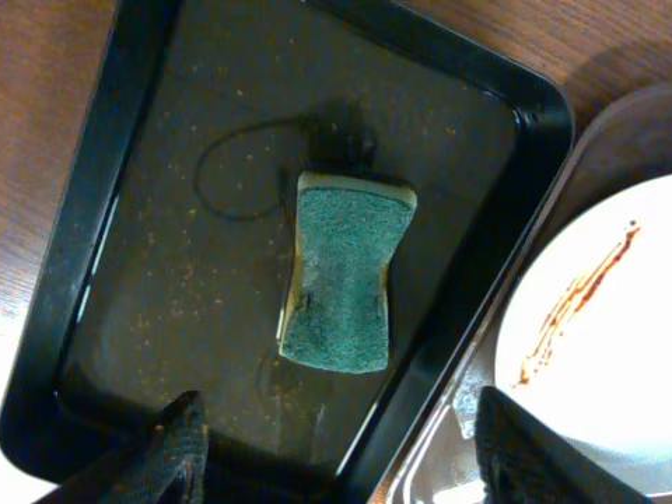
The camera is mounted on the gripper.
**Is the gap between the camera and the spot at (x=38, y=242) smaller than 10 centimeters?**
no

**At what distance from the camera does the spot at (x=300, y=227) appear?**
21.2 centimeters

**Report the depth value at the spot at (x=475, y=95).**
22.1 centimeters

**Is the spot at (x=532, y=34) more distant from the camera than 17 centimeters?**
yes

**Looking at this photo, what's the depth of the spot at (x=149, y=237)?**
24.0 centimeters

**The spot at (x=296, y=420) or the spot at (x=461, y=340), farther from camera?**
the spot at (x=296, y=420)

